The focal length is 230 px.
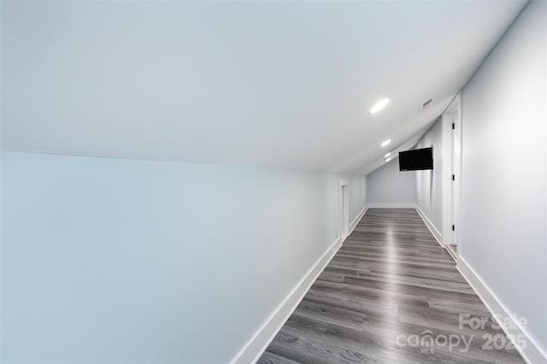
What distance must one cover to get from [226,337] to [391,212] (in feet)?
27.9

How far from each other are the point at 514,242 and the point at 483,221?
0.65 metres

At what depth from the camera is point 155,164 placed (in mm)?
1107

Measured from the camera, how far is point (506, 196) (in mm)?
1848

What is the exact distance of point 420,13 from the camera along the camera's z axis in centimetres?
101

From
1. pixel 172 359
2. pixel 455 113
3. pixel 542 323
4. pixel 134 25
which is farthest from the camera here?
pixel 455 113

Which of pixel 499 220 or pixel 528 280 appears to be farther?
pixel 499 220

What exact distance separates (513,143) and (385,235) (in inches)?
159

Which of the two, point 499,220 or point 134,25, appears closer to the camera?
point 134,25

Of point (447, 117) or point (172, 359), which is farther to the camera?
point (447, 117)

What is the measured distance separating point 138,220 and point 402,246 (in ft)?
15.7

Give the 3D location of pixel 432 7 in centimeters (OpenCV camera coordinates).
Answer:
(71, -77, 102)

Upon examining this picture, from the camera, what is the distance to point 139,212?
3.37 feet

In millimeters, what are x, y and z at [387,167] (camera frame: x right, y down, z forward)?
(4895, -642, 9844)

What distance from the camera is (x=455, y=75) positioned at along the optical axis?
232 centimetres

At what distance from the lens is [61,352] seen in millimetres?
779

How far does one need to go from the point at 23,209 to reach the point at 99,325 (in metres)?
0.51

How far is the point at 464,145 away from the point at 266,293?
2924mm

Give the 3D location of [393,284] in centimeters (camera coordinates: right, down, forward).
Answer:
(154, 132, 294)

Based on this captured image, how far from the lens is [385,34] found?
1039 millimetres

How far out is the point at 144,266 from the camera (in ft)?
3.40

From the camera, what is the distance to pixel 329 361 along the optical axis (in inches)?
70.2

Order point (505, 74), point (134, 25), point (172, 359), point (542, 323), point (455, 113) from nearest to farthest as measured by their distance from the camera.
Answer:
point (134, 25) < point (172, 359) < point (542, 323) < point (505, 74) < point (455, 113)
